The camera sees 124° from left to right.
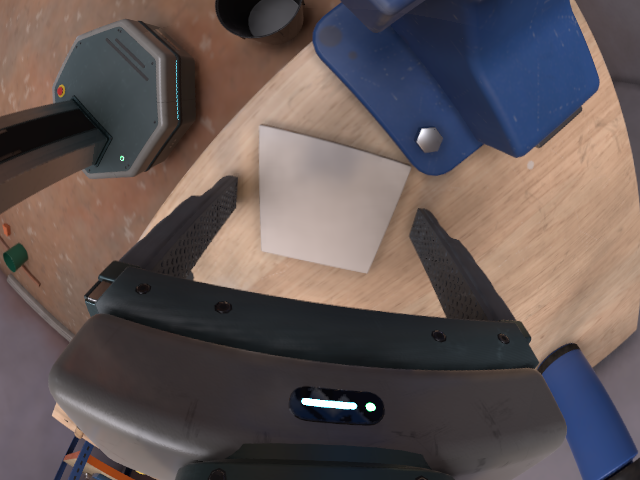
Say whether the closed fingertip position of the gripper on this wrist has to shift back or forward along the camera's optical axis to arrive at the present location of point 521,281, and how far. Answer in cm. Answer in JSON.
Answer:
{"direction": "forward", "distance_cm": 3.3}

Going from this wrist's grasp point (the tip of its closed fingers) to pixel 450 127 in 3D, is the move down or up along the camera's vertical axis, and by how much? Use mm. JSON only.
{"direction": "up", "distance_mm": 49}

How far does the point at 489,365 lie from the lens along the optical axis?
0.066 m

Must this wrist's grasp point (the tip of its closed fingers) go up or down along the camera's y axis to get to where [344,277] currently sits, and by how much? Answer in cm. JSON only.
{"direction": "down", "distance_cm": 5.4}

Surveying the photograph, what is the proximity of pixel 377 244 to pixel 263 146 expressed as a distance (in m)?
0.108

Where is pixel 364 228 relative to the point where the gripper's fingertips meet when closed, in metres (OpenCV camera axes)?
(0.027, 0.015, 0.005)

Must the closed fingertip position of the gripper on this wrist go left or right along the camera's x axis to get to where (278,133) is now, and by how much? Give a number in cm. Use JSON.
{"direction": "left", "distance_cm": 3.2}

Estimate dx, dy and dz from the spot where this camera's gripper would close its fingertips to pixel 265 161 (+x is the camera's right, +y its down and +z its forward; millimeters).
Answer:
(-41, -29, -16)

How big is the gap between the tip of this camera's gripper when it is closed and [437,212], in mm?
85

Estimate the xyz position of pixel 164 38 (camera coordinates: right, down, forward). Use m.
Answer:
(-0.531, -0.688, 0.748)

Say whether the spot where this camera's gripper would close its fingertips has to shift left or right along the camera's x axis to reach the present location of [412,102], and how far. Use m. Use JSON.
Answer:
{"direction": "right", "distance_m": 0.052}

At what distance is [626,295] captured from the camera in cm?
25.1

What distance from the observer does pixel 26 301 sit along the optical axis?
156.2 centimetres

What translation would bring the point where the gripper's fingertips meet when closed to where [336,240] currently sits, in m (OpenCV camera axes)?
(0.007, 0.024, 0.010)

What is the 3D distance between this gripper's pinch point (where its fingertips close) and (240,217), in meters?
0.067

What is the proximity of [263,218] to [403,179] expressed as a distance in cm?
10.3

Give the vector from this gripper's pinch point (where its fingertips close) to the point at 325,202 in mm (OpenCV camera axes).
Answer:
(-1, -2, -4)

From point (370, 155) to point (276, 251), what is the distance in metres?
0.099

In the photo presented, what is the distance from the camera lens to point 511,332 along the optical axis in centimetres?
7.9

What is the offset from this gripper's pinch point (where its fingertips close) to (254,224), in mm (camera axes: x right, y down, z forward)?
(-55, 12, 15)
